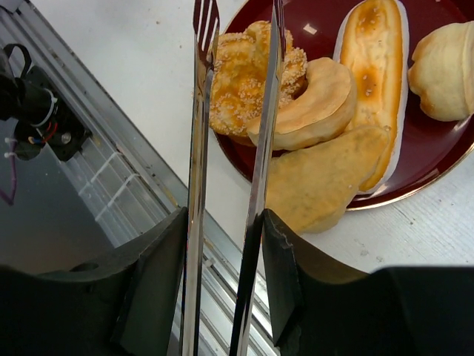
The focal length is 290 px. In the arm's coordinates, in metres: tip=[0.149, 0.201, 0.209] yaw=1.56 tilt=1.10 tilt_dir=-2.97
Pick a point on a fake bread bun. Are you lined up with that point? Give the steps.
Fake bread bun: at (441, 72)
Going straight down, the gripper lands at: (290, 227)
Gap right in the picture ≈ 0.142 m
Gap up in the picture ≈ 0.124 m
Picture right, in the arm's axes = (cos(yaw), sin(yaw)) = (cos(1.56), sin(1.56)) = (0.011, 1.000)
Picture up, in the arm's axes = (-sin(yaw), cos(yaw)) = (-1.000, 0.011)
Move = gap right × picture right + gap up × picture up = 0.142 × (0.011, 1.000) + 0.124 × (-1.000, 0.011) = (-0.122, 0.143) m
New position = tip + move = (0.149, 0.201) + (-0.122, 0.143) = (0.027, 0.344) m
Distance to move = √((-0.122)² + 0.143²) = 0.188 m
Lined up (within 0.02 m)? 0.188 ≥ 0.02, so no
